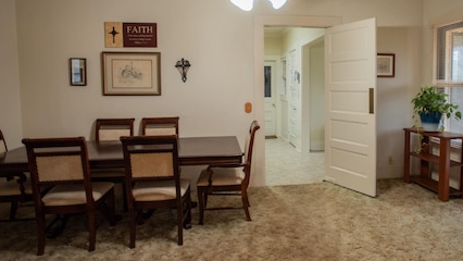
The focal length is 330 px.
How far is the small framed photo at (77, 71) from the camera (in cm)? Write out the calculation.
Endpoints: (77, 57), (78, 86)
Actual size ≈ 33.4 cm
Apparent size = √((78 − 77)² + (86 − 57)²) = 29 px
Depth = focal length × actual size ÷ apparent size = 330 × 33.4 ÷ 29 = 380.1 cm
